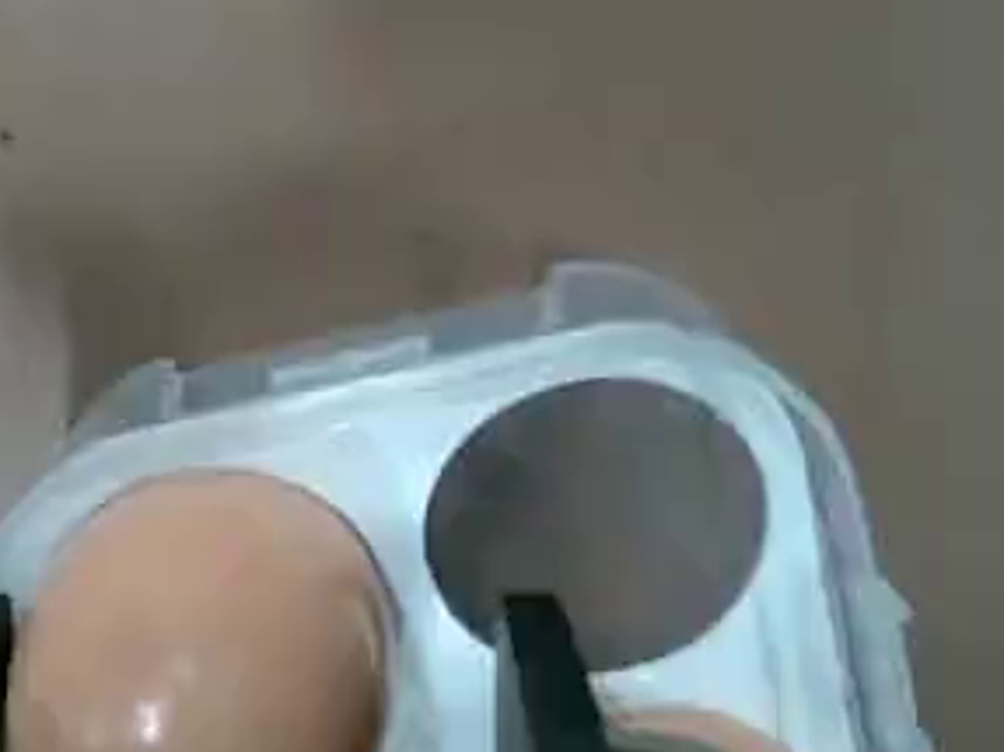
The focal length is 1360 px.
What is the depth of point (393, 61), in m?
0.180
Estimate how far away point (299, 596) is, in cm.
13.1
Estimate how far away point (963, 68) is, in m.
0.179
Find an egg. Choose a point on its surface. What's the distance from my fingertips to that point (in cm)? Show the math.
Where the fingertips would meet: pixel (263, 655), depth ≈ 15.6 cm
Egg: pixel (201, 669), depth ≈ 12.4 cm
Ahead = object depth − fingertip depth = 12.4 − 15.6 = -3.2 cm
Right of the fingertips ≈ -0.4 cm
Down from the fingertips ≈ -0.9 cm
Total distance = √(ahead² + right² + down²) = √((-3.2)² + (-0.4)² + (-0.9)²) = 3.3 cm
